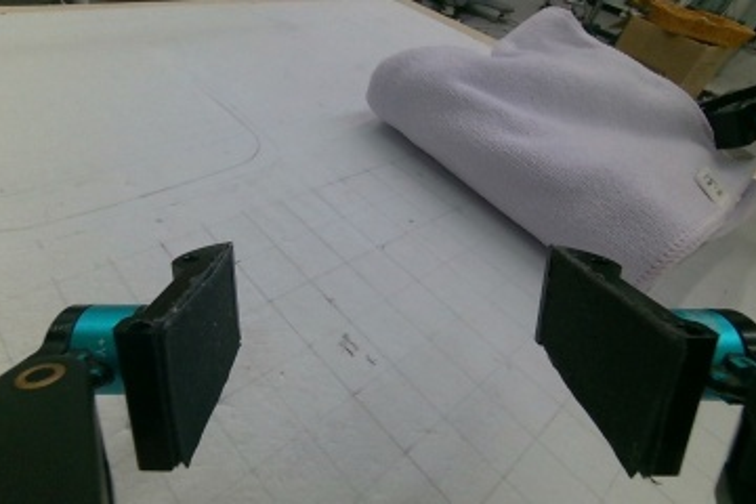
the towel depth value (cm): 23
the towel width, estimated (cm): 16
